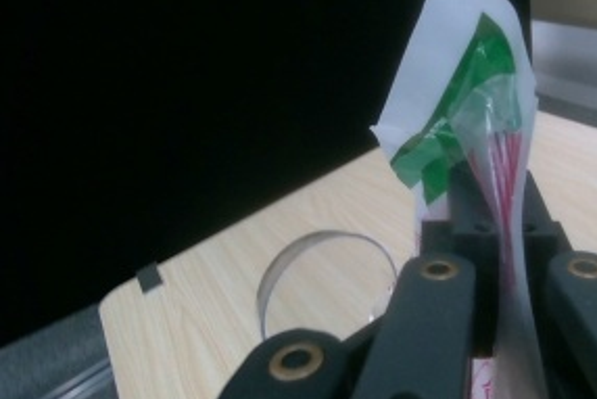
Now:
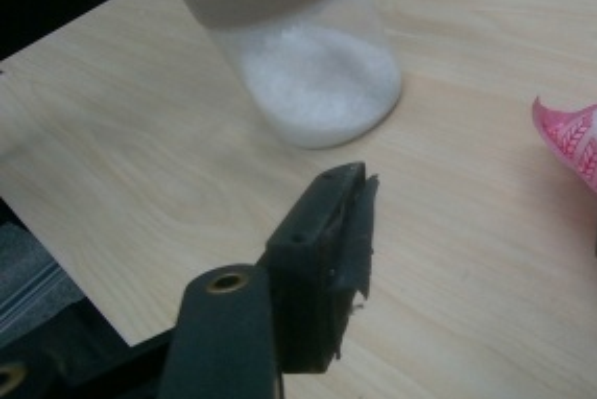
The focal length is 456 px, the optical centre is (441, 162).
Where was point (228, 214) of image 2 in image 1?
out of view
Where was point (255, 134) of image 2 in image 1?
out of view
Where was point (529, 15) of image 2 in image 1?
out of view
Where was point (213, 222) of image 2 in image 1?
out of view
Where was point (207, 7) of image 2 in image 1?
out of view
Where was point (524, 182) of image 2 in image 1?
out of view
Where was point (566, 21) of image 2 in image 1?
out of view
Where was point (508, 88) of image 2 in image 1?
out of view
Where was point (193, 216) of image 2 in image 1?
out of view
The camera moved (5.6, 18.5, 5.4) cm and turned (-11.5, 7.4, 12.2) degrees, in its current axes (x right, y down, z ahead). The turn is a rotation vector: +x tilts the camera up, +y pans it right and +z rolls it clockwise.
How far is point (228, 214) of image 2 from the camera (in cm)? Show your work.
Same point in image 1: out of view, so can't triangulate
Estimated depth ~ 23.1 cm
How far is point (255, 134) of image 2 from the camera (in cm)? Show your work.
Same point in image 1: out of view, so can't triangulate
Estimated depth ~ 27.1 cm
